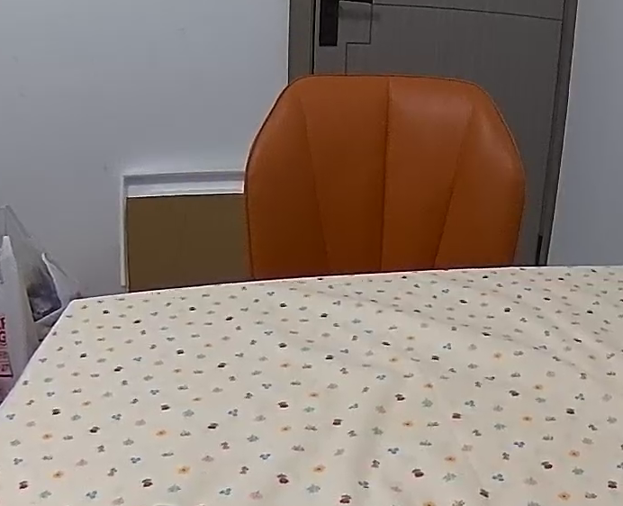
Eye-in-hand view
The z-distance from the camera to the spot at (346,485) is 398 mm.
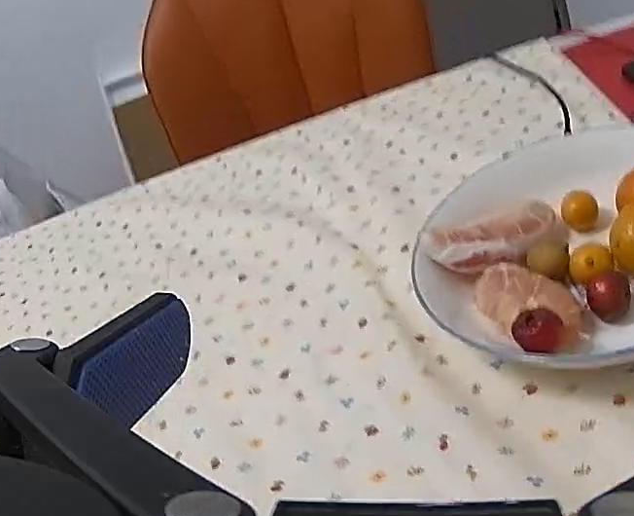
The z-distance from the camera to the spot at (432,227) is 416 mm.
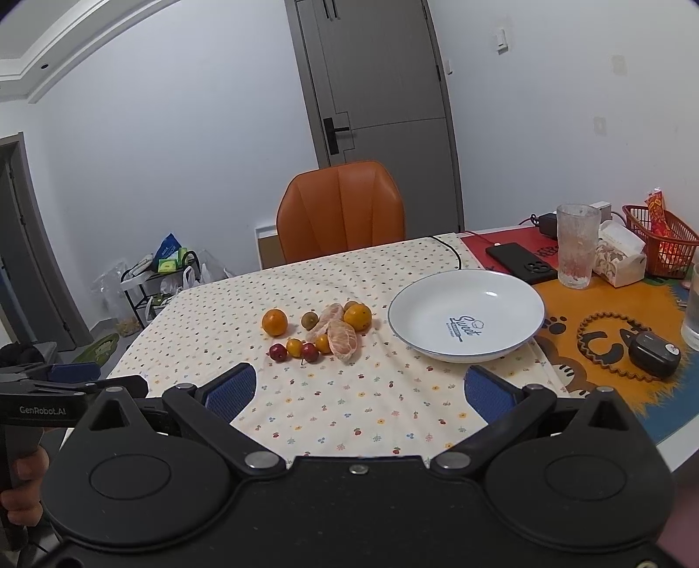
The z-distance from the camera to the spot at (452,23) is 1287 mm.
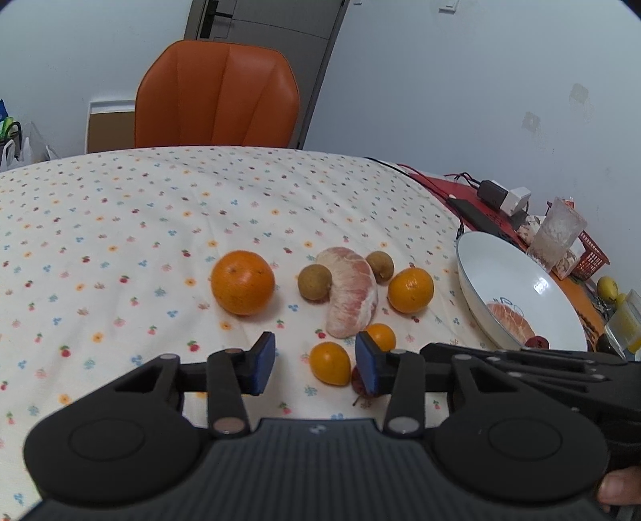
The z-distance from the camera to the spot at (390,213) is 383 mm.
